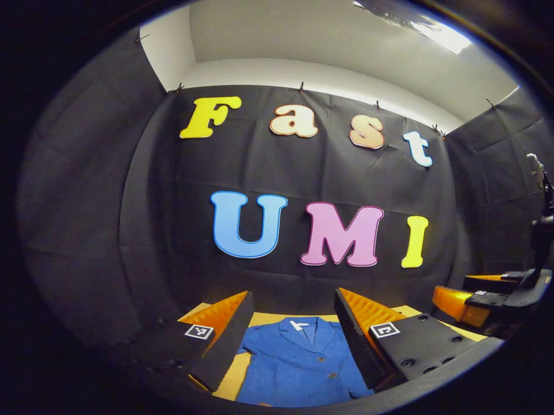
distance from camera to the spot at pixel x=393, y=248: 74.0 centimetres
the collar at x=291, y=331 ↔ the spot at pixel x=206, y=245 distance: 55.9 centimetres
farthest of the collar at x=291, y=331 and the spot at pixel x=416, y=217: the spot at pixel x=416, y=217
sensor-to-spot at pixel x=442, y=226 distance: 73.2 centimetres
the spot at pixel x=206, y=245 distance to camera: 78.4 centimetres
